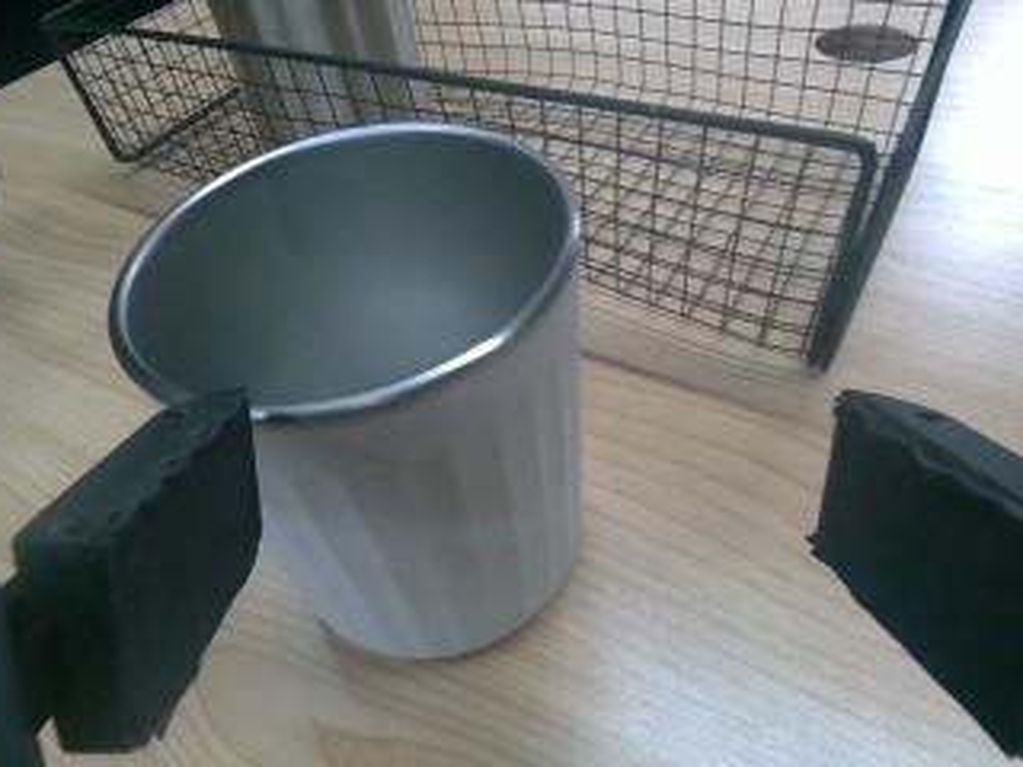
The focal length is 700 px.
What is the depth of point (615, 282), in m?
0.265
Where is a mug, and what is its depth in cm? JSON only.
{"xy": [420, 397], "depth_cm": 10.0}
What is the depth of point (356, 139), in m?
0.156
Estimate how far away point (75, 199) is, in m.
0.375
